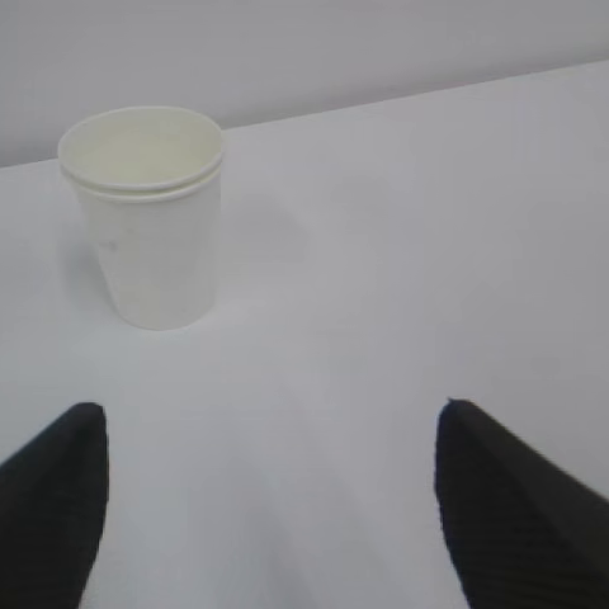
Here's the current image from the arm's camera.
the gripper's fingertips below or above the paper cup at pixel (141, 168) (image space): Below
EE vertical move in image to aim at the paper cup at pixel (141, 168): Up
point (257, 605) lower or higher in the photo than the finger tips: Lower
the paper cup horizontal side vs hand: Left
